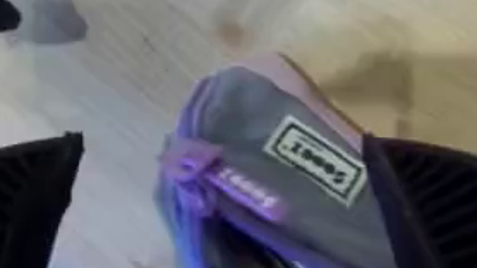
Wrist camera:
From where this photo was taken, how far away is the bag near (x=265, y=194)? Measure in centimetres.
22.3 centimetres.
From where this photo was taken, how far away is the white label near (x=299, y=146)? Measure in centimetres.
24.4 centimetres.
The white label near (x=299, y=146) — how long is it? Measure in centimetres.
3.9 centimetres.
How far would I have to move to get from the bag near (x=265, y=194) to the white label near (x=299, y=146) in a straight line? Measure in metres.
0.030 metres.
